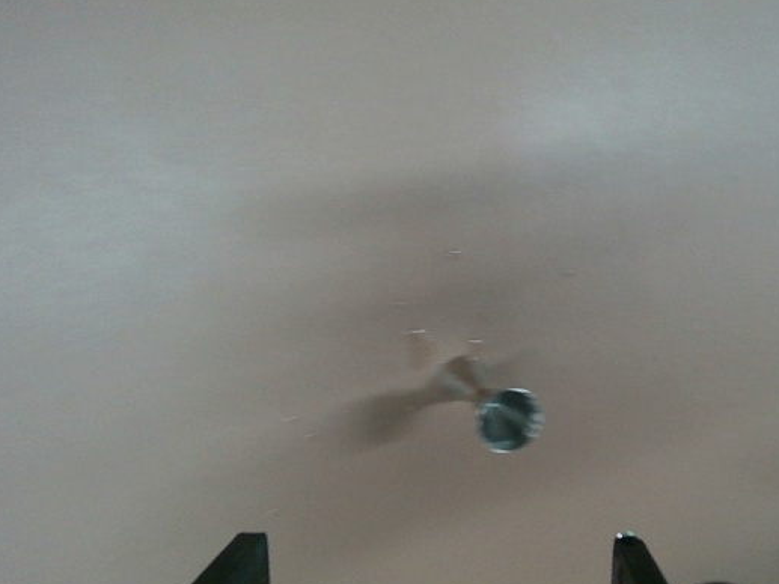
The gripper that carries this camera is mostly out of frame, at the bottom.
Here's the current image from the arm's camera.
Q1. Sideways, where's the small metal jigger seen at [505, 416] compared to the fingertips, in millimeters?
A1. 30 to the right

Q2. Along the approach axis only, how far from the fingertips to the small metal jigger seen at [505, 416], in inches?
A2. 10.3

